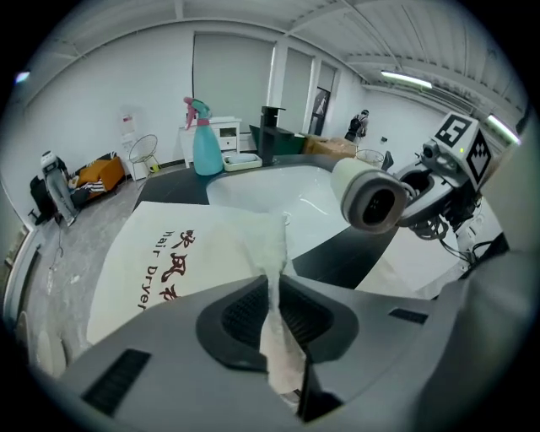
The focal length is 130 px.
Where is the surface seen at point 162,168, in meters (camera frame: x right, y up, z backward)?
(-2.133, 0.931, -1.984)

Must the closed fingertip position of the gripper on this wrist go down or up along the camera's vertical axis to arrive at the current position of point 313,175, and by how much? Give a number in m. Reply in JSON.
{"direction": "up", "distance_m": 0.194}

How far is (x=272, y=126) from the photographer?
337mm

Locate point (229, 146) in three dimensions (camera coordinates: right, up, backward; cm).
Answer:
(-72.0, 120.4, -200.1)

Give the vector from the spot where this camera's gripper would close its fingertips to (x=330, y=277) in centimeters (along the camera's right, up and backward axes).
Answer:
(7.3, -3.1, -4.3)

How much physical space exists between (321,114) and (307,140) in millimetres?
1502

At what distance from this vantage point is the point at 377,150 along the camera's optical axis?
303.8 centimetres

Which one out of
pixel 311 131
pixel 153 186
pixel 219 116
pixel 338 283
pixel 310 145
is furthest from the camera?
pixel 311 131

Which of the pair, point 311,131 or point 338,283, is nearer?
point 338,283

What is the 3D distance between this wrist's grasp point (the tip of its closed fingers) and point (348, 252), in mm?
139

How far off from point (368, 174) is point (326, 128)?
4.221m

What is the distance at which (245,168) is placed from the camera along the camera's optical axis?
1.207 feet

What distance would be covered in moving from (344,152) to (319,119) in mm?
1738

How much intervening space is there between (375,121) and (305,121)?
246.4cm

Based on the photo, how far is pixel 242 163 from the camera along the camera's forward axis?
1.172 feet

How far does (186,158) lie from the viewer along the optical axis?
1.777 m

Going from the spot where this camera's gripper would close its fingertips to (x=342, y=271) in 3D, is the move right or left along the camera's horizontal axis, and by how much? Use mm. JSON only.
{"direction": "right", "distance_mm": 96}

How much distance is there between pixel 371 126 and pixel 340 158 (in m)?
2.479

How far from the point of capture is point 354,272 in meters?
0.159

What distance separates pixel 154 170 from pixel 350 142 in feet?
13.348

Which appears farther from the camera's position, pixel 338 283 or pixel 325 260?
pixel 325 260

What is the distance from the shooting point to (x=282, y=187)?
0.355 metres

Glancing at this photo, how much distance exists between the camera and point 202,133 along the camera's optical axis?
0.855 feet

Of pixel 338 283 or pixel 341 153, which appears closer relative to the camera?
pixel 338 283

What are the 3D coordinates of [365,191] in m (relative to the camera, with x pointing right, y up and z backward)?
(0.083, 0.021, -0.095)

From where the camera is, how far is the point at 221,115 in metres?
1.999

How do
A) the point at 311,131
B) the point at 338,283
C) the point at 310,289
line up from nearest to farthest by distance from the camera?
1. the point at 310,289
2. the point at 338,283
3. the point at 311,131
